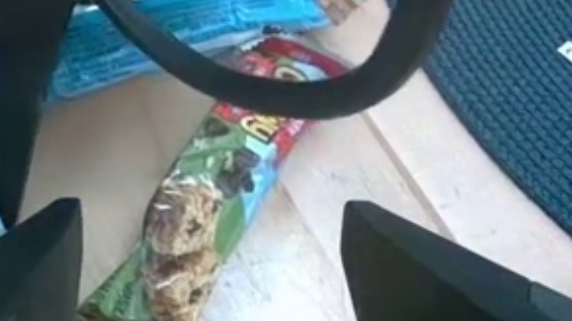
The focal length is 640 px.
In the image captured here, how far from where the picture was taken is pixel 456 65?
0.261 m

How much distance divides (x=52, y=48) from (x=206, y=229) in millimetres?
66

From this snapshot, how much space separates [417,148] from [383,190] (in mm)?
23

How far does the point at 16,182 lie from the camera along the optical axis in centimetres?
17.0

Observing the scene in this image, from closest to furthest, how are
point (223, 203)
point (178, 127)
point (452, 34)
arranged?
point (223, 203)
point (178, 127)
point (452, 34)

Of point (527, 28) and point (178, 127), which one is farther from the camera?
point (527, 28)

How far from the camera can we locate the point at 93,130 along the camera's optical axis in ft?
0.669

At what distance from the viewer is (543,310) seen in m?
0.076

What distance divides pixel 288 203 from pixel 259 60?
4.9 centimetres

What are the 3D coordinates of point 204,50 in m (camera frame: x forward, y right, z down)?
(0.224, -0.029, -0.039)

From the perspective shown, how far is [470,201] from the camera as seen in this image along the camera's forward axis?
233 millimetres

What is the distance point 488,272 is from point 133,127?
14.7cm

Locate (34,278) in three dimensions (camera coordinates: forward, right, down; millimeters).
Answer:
(73, -30, 14)

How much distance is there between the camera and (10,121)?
0.163 metres

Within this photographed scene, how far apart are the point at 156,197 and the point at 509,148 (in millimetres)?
132

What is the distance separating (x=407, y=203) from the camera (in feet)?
0.740

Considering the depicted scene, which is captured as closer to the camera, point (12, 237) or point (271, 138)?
point (12, 237)

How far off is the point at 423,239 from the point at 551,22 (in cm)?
22.3

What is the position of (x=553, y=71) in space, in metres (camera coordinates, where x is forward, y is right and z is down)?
(0.273, 0.102, -0.035)

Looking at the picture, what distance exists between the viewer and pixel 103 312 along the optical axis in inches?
6.45

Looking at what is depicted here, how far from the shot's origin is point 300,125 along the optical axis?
0.701ft

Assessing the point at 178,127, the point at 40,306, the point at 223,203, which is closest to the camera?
the point at 40,306

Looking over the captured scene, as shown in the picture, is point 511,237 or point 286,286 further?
point 511,237
